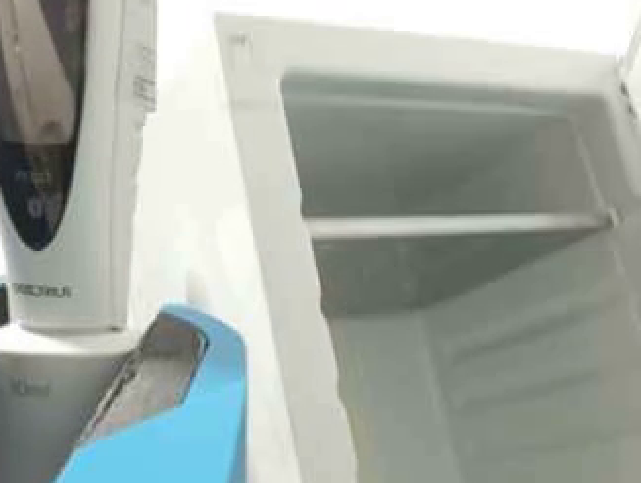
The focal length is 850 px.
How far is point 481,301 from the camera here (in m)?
0.724

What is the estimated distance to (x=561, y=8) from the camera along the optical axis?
0.706 m

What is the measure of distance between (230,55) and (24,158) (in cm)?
35.4

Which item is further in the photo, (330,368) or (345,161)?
(345,161)

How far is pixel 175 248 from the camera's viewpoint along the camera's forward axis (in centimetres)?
52.1

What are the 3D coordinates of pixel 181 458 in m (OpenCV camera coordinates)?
(-0.014, 0.022, 0.087)

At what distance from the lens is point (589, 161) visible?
0.606m

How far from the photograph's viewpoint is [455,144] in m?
0.639

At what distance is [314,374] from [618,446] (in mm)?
290

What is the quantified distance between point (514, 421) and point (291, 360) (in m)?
0.334

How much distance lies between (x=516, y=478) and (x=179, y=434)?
2.129 feet

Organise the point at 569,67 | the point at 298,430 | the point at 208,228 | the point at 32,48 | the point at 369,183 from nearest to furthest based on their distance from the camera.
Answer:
the point at 32,48 < the point at 298,430 < the point at 208,228 < the point at 569,67 < the point at 369,183

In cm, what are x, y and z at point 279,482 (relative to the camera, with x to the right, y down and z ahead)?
(-2.0, 11.8, 41.8)

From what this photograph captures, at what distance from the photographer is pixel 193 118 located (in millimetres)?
486

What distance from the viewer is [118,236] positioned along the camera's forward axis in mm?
125

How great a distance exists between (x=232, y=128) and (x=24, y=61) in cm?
33.3

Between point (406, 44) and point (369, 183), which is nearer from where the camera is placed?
point (406, 44)

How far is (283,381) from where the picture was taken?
0.416m

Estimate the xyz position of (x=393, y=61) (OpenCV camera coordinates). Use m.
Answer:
(0.044, -0.108, 0.514)

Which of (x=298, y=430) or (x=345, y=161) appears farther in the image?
(x=345, y=161)

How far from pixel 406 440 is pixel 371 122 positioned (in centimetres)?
32.1

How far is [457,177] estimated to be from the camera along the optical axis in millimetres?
714

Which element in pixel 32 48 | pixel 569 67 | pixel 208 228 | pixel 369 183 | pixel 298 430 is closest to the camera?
pixel 32 48
